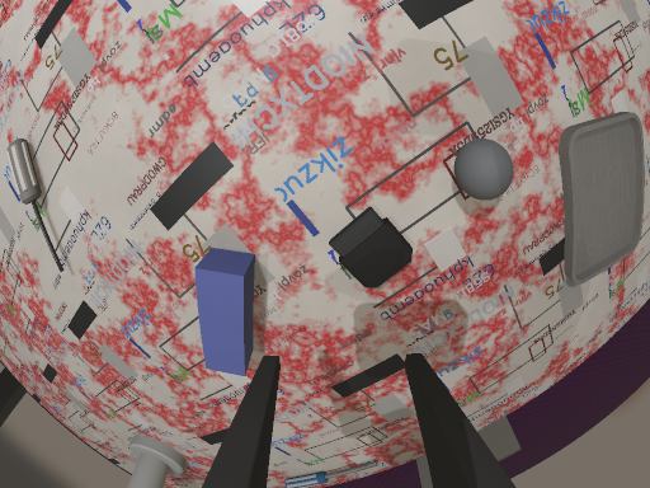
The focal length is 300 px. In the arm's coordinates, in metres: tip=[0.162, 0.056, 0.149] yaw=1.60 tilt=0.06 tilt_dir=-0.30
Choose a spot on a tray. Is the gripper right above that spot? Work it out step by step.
Tray: at (602, 192)
Going straight down, the gripper lands at: (338, 279)
Gap right in the image ≈ 0.212 m
Gap up in the image ≈ 0.074 m
Image right, in the arm's axes = (cos(yaw), sin(yaw)) = (cos(1.60), sin(1.60)) = (-0.029, 1.000)
Image up, in the arm's axes = (-sin(yaw), cos(yaw)) = (-1.000, -0.029)
Move = gap right · image right + gap up · image up = 0.212 · (-0.029, 1.000) + 0.074 · (-1.000, -0.029) = (-0.080, 0.210) m
Target = tip + move = (0.162, 0.056) + (-0.080, 0.210) = (0.082, 0.266) m
Length of the move = √((-0.080)² + 0.210²) = 0.225 m
Lined up (within 0.02 m)? 0.225 ≥ 0.02, so no
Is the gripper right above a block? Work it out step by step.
Block: at (226, 309)
Going straight down, the gripper lands at: (338, 279)
Gap right in the image ≈ -0.068 m
Gap up in the image ≈ -0.005 m
Image right, in the arm's axes = (cos(yaw), sin(yaw)) = (cos(1.60), sin(1.60)) = (-0.029, 1.000)
Image up, in the arm's axes = (-sin(yaw), cos(yaw)) = (-1.000, -0.029)
Move = gap right · image right + gap up · image up = -0.068 · (-0.029, 1.000) + (-0.005) · (-1.000, -0.029) = (0.007, -0.068) m
Target = tip + move = (0.162, 0.056) + (0.007, -0.068) = (0.169, -0.012) m
Length of the move = √(0.007² + (-0.068)²) = 0.068 m
Lined up (within 0.02 m)? 0.068 ≥ 0.02, so no
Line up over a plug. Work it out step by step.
Plug: at (372, 248)
Going straight down, the gripper lands at: (338, 279)
Gap right in the image ≈ 0.019 m
Gap up in the image ≈ 0.027 m
Image right, in the arm's axes = (cos(yaw), sin(yaw)) = (cos(1.60), sin(1.60)) = (-0.029, 1.000)
Image up, in the arm's axes = (-sin(yaw), cos(yaw)) = (-1.000, -0.029)
Move = gap right · image right + gap up · image up = 0.019 · (-0.029, 1.000) + 0.027 · (-1.000, -0.029) = (-0.028, 0.018) m
Target = tip + move = (0.162, 0.056) + (-0.028, 0.018) = (0.134, 0.074) m
Length of the move = √((-0.028)² + 0.018²) = 0.033 m
Already lined up (within 0.02 m)? 0.033 ≥ 0.02, so no
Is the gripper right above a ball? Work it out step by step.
Ball: at (484, 169)
Going straight down, the gripper lands at: (338, 279)
Gap right in the image ≈ 0.071 m
Gap up in the image ≈ 0.081 m
Image right, in the arm's axes = (cos(yaw), sin(yaw)) = (cos(1.60), sin(1.60)) = (-0.029, 1.000)
Image up, in the arm's axes = (-sin(yaw), cos(yaw)) = (-1.000, -0.029)
Move = gap right · image right + gap up · image up = 0.071 · (-0.029, 1.000) + 0.081 · (-1.000, -0.029) = (-0.083, 0.069) m
Target = tip + move = (0.162, 0.056) + (-0.083, 0.069) = (0.079, 0.125) m
Length of the move = √((-0.083)² + 0.069²) = 0.108 m
Lined up (within 0.02 m)? 0.108 ≥ 0.02, so no
